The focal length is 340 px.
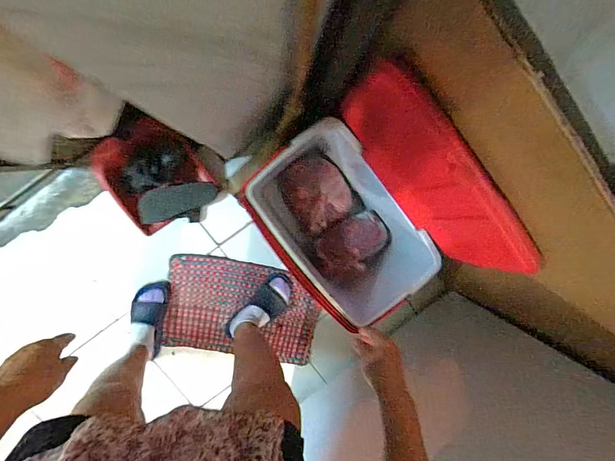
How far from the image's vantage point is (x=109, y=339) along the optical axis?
1.047 metres

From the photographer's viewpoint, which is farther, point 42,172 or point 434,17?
point 42,172

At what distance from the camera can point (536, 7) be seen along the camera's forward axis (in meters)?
0.414

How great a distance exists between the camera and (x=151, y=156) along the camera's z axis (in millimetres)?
981

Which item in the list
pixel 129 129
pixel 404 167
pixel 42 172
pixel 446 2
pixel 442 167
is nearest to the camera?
pixel 446 2

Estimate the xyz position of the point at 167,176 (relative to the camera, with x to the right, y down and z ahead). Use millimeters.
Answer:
(-411, -159, 1011)

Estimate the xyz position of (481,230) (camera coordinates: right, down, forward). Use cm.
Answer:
(30.6, 0.0, 60.4)

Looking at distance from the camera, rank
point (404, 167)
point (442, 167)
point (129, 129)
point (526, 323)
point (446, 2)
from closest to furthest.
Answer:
point (446, 2) → point (442, 167) → point (404, 167) → point (526, 323) → point (129, 129)

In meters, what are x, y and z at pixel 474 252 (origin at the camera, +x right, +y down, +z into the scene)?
(0.326, 0.042, 0.668)

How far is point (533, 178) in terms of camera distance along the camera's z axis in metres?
0.471

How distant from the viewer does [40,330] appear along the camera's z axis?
1.047 meters

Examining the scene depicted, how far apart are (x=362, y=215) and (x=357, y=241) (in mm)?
74

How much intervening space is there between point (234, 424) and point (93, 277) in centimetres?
78.6

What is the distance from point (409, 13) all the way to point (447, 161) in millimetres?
235

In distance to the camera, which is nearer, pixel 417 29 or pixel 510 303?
pixel 417 29

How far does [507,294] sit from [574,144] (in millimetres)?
540

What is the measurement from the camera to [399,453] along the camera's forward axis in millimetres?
445

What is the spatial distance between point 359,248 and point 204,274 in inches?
19.54

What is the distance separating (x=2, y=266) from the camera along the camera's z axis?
1.011m

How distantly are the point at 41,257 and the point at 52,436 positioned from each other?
72.0 cm

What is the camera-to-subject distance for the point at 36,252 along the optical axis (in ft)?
3.348

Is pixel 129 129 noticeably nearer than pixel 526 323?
No

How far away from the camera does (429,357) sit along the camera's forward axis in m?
1.054
